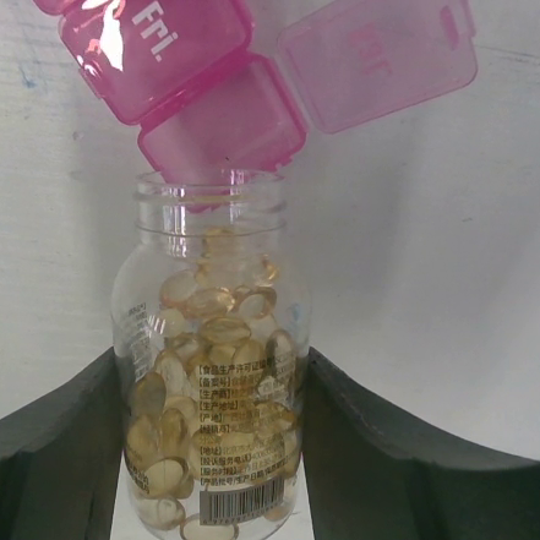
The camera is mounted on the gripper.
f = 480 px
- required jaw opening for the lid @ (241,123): 2.3 cm
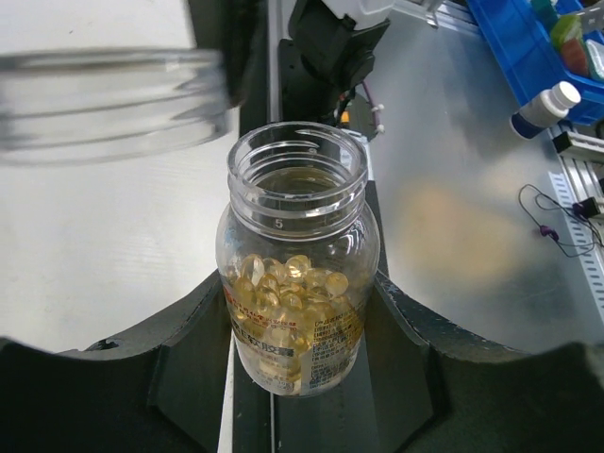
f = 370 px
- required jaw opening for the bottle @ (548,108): 5.0 cm
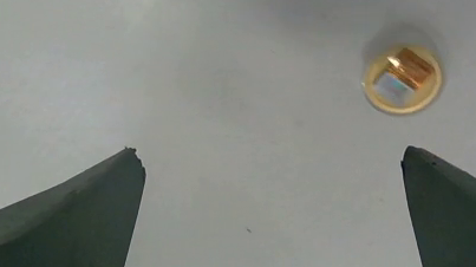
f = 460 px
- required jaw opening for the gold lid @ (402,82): 3.6 cm
